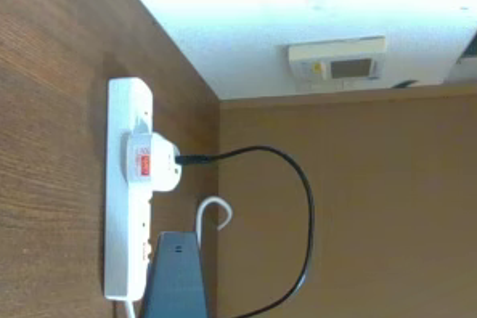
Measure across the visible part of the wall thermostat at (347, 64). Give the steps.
Physical size ≈ 11.6 cm
Endpoints: (291, 70), (380, 61)
Size in pixels = √((380 - 291)² + (70 - 61)²) = 89 px
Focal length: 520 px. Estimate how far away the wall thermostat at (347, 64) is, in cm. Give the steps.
Depth = focal length × physical size / size in pixels = 520 × 11.6 / 89 = 67.8 cm
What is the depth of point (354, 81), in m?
0.770
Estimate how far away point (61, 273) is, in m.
0.400
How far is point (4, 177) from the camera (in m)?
0.331
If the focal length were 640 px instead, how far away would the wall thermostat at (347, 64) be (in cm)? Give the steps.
Depth = focal length × physical size / size in pixels = 640 × 11.6 / 89 = 83.4 cm
